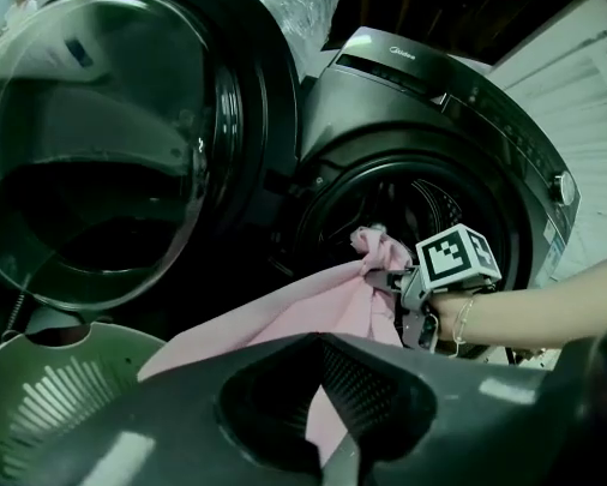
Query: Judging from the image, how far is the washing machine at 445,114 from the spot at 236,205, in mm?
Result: About 327 mm.
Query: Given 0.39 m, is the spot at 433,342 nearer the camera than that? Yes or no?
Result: Yes.
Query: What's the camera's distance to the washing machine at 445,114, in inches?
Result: About 7.5 in.
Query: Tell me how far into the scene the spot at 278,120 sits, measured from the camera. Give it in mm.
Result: About 187 mm.
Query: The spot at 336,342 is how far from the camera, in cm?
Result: About 9.0 cm.
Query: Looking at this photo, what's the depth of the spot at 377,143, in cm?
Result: About 23.8 cm.
